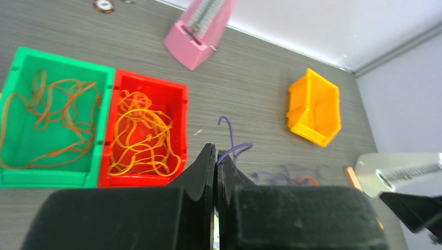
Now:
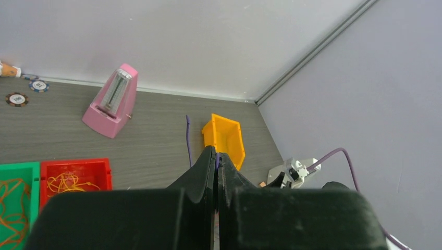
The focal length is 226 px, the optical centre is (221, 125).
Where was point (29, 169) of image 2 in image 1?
[104, 74]
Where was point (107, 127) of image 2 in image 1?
[189, 54]
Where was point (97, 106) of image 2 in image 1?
[182, 26]
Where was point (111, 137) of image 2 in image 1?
[190, 68]
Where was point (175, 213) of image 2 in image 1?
on the gripper
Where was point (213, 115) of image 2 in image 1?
[310, 70]
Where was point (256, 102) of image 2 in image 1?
[354, 73]
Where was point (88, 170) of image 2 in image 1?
[163, 95]
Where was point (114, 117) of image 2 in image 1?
[200, 43]
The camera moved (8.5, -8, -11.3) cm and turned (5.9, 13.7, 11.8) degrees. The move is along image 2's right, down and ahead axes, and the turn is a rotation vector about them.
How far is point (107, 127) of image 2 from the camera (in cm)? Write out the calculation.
Match in image 1: (189, 54)
Lens distortion: small
Corrected for the turn = (189, 54) rotated by (-5.9, -13.7, -11.8) degrees = (120, 89)
Parallax in y = 89 - 127 = -38 px
Pixels from centre = 89 - 125 = -36 px
Depth = (focal length × move down - pixels from centre × move ahead) / parallax = (226 × (-8) - (-36) × (-11.3)) / (-38) = (-1808 - 406.8) / (-38) = -2214.8 / (-38) = 58.3 cm
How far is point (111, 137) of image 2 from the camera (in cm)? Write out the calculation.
Match in image 1: (190, 68)
Lens distortion: small
Corrected for the turn = (190, 68) rotated by (-5.9, -13.7, -11.8) degrees = (124, 103)
Parallax in y = 103 - 137 = -34 px
Pixels from centre = 103 - 125 = -22 px
Depth = (focal length × move down - pixels from centre × move ahead) / parallax = (226 × (-8) - (-22) × (-11.3)) / (-34) = (-1808 - 248.6) / (-34) = -2056.6 / (-34) = 60.5 cm
